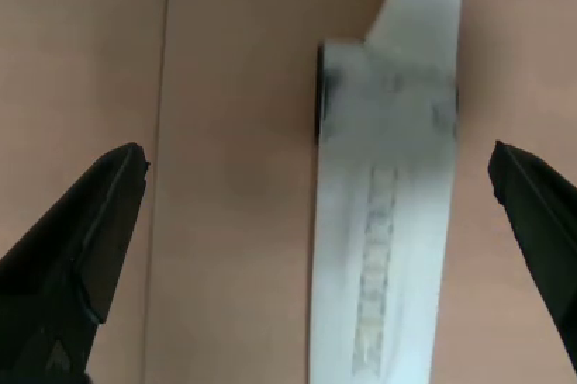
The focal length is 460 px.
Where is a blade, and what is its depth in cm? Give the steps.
Position in the image: (387, 125)
Edge pixels: (319, 159), (454, 167)
Span in pixels = √((454 − 319)² + (167 − 159)²) = 135 px
Actual span ≈ 4.6 cm
Depth = focal length × actual span ÷ span in pixels = 460 × 4.6 ÷ 135 = 15.7 cm
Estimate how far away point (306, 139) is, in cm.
15.9
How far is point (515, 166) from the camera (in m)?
0.111
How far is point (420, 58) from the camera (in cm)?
15.2
